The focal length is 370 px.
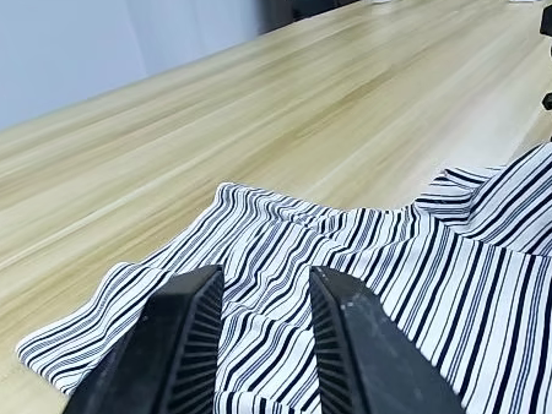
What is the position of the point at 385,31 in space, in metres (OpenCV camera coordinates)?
(0.301, -0.476, 1.095)

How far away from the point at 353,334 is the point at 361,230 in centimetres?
28.3

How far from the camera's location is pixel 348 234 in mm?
336

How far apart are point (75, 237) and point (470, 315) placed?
0.40 metres

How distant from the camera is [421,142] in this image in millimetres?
488

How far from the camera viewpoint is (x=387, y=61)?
0.81m

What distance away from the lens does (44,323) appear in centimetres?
30.7

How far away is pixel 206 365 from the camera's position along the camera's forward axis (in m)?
0.07

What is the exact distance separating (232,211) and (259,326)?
17.1 centimetres

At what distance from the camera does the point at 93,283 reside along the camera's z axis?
0.34 meters

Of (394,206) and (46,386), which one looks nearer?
(46,386)

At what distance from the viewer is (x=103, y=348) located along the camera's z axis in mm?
275

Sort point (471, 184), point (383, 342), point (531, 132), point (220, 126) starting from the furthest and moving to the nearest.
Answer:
1. point (220, 126)
2. point (531, 132)
3. point (471, 184)
4. point (383, 342)

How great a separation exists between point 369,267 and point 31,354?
0.28m

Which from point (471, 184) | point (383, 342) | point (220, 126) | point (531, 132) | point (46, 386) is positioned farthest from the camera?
point (220, 126)

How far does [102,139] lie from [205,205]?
35.3cm

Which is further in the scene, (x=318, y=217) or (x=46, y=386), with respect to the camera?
(x=318, y=217)

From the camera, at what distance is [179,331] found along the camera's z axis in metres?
0.06

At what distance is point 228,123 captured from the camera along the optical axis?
25.94 inches

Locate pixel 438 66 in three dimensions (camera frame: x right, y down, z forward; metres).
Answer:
(0.301, -0.256, 0.731)

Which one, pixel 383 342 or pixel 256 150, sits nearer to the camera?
pixel 383 342

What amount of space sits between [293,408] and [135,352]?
19.0 cm

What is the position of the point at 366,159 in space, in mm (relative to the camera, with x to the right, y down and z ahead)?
(113, -58, 477)
